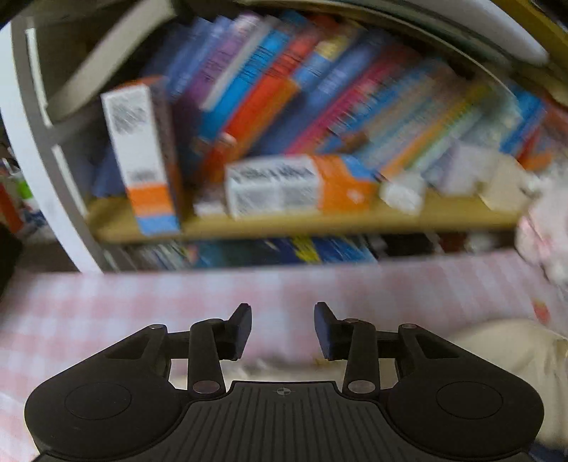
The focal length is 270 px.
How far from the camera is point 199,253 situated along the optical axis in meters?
0.319

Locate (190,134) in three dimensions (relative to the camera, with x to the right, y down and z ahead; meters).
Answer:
(-0.098, -0.113, 0.247)

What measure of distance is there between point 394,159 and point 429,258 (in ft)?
0.407

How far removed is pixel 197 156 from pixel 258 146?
6.7cm

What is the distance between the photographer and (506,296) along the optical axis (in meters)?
0.227

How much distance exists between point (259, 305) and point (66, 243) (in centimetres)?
22.9

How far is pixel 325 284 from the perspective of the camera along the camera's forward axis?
0.252 meters

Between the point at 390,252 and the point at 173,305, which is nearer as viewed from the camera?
the point at 173,305

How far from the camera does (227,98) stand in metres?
0.226

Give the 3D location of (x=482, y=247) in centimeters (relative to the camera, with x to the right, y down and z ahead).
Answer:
(27.2, 0.4, 29.0)

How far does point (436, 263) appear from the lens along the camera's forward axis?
0.267m

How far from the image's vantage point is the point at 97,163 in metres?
0.257

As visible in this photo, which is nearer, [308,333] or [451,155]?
[308,333]

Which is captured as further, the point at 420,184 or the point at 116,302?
the point at 420,184

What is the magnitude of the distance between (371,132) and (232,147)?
154mm

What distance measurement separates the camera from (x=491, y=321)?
208mm

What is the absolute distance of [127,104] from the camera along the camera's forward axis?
6.03 inches

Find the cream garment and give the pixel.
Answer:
(504, 359)

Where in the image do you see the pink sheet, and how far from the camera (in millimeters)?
(107, 313), 222 millimeters
